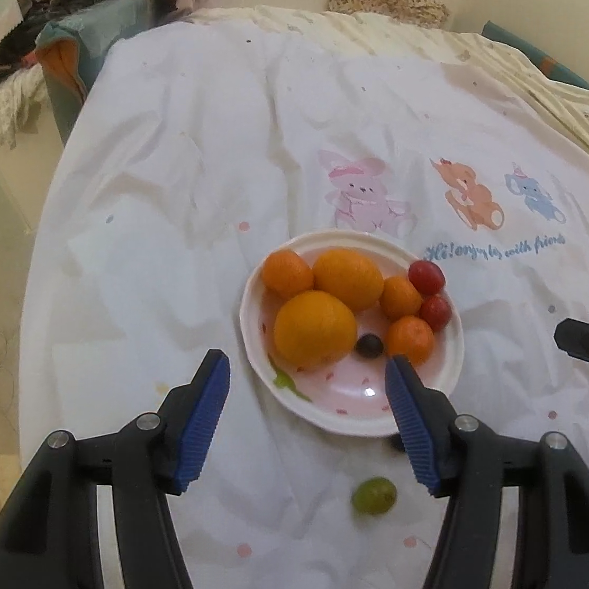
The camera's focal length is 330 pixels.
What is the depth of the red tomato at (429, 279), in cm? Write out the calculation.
True span ≈ 3.7 cm
Opposite edges: (412, 263), (440, 290)
Span in the image = √((440 − 412)² + (290 − 263)²) = 39 px
Distance = focal length × true span / span in the image = 330 × 3.7 / 39 = 31.3 cm
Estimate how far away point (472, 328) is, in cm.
29.6
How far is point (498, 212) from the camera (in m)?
0.405
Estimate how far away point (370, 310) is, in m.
0.299
